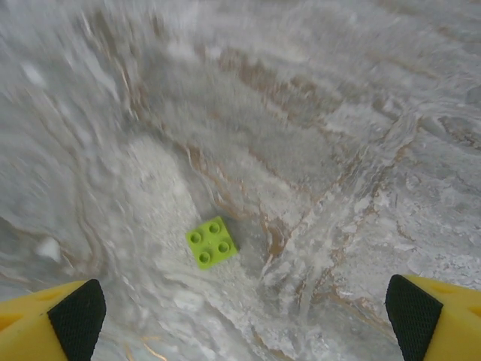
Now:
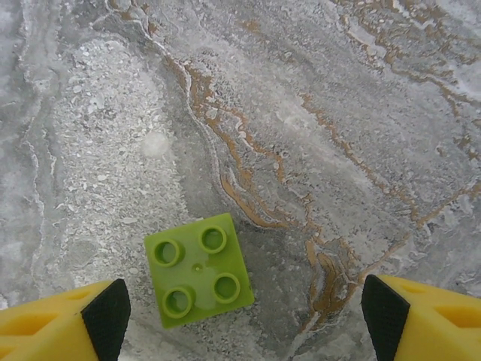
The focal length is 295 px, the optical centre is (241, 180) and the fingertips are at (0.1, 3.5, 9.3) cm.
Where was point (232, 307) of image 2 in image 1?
[228, 256]
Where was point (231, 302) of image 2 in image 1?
[226, 253]
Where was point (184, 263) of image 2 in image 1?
[204, 241]
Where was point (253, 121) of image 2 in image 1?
[225, 167]
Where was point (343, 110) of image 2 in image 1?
[269, 151]
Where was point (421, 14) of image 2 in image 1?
[304, 88]
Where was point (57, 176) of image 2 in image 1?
[134, 214]
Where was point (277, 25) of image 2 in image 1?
[229, 111]
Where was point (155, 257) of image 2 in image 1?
[191, 241]
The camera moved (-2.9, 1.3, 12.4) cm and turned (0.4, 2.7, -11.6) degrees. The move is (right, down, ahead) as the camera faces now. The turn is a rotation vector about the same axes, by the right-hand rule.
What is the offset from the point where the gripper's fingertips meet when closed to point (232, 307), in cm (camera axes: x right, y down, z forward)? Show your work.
Same point in image 1: (228, 256)
Lens distortion: small
With the camera's turn undone = (228, 256) rotated by (-0.4, -2.7, 11.6) degrees = (199, 253)
Disparity in y = 253 - 307 = -54 px
Pixels from centre = 253 - 180 = 73 px
Depth = (focal length * move down - pixels from centre * move ahead) / disparity = (295 * 1.3 - 73 * 12.4) / (-54) = (383.5 - 905.2) / (-54) = -521.7 / (-54) = 9.7 cm
Right of the camera = (x - centre x) * depth / focal length = (232 - 241) * 9.7 / 295 = -0.3 cm
Down from the camera = (y - centre y) * depth / focal length = (307 - 180) * 9.7 / 295 = 4.2 cm
From the fingertips = (right, down, depth) - fingertips = (-0.3, 4.2, 9.7) - (0.1, 3.5, 9.3) = (-0.4, 0.7, 0.4) cm
Between the fingers? yes
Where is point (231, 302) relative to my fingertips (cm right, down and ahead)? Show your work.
Same point in image 1: (226, 253)
Lens distortion: small
With the camera's turn undone = (226, 253) rotated by (-0.4, -2.7, 11.6) degrees = (197, 250)
Disparity in y = 250 - 302 = -52 px
Pixels from centre = 250 - 180 = 70 px
Depth = (focal length * move down - pixels from centre * move ahead) / disparity = (295 * 1.3 - 70 * 12.4) / (-52) = (383.5 - 868) / (-52) = -484.5 / (-52) = 9.3 cm
Right of the camera = (x - centre x) * depth / focal length = (231 - 241) * 9.3 / 295 = -0.3 cm
Down from the camera = (y - centre y) * depth / focal length = (302 - 180) * 9.3 / 295 = 3.8 cm
From the fingertips = (right, down, depth) - fingertips = (-0.3, 3.8, 9.3) - (0.1, 3.5, 9.3) = (-0.4, 0.3, 0.0) cm
Between the fingers? yes
